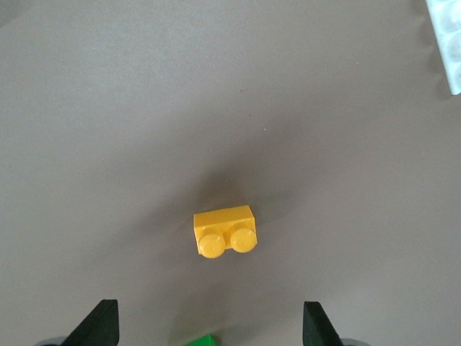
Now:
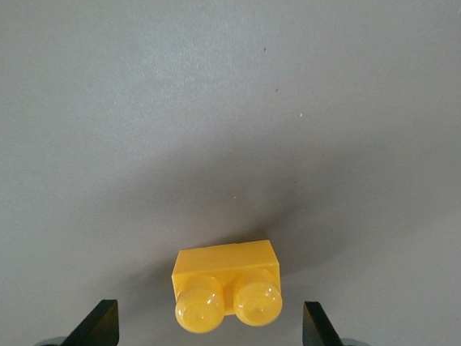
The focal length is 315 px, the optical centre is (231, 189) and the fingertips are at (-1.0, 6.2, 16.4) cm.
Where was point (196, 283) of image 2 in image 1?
[208, 231]
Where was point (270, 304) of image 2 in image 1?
[250, 239]
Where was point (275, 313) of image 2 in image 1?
[254, 244]
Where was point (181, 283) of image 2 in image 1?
[199, 232]
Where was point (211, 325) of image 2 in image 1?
[218, 253]
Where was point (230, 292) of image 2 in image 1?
[227, 235]
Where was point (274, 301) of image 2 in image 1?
[252, 238]
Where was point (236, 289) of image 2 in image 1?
[231, 233]
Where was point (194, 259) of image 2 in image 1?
[203, 219]
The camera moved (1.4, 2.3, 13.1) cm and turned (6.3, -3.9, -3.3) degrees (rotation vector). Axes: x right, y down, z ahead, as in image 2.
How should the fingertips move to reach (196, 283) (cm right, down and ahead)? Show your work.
Match in image 1: (208, 231)
Lens distortion: small
With the camera's turn undone = (208, 231) rotated by (-6.3, 3.9, 3.3) degrees = (226, 266)
Shift in x = 226 - 196 = 30 px
Pixels from centre = 226 - 231 = -5 px
Depth = (focal length * move right - pixels from centre * move ahead) / shift = (315 * 1.4 - (-5) * 13.1) / 30 = (441 - (-65.5)) / 30 = 506.5 / 30 = 16.9 cm
Right of the camera = (x - centre x) * depth / focal length = (196 - 231) * 16.9 / 315 = -1.9 cm
Down from the camera = (y - centre y) * depth / focal length = (283 - 189) * 16.9 / 315 = 5.0 cm
Offset = (right, down, depth) - fingertips = (-1.9, 5.0, 16.9) - (-1.0, 6.2, 16.4) = (-0.9, -1.2, 0.5) cm
Between the fingers? maybe
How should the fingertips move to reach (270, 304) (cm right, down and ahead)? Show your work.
Match in image 1: (250, 239)
Lens distortion: small
With the camera's turn undone = (250, 239) rotated by (-6.3, 3.9, 3.3) degrees = (268, 277)
Shift in y = 277 - 304 = -27 px
Pixels from centre = 277 - 189 = 88 px
Depth = (focal length * move down - pixels from centre * move ahead) / shift = (315 * 2.3 - 88 * 13.1) / (-27) = (724.5 - 1152.8) / (-27) = -428.3 / (-27) = 15.9 cm
Right of the camera = (x - centre x) * depth / focal length = (270 - 231) * 15.9 / 315 = 2.0 cm
Down from the camera = (y - centre y) * depth / focal length = (304 - 189) * 15.9 / 315 = 5.8 cm
Offset = (right, down, depth) - fingertips = (2.0, 5.8, 15.9) - (-1.0, 6.2, 16.4) = (3.0, -0.4, -0.5) cm
Between the fingers? maybe
